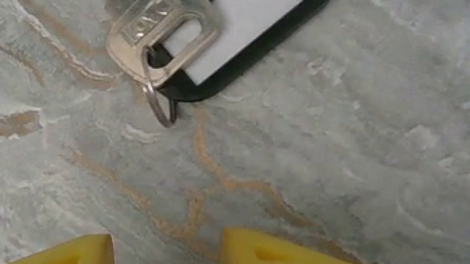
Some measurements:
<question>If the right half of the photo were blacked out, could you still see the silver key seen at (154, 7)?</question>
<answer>Yes.</answer>
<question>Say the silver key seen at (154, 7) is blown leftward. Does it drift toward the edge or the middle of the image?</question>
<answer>The edge.</answer>
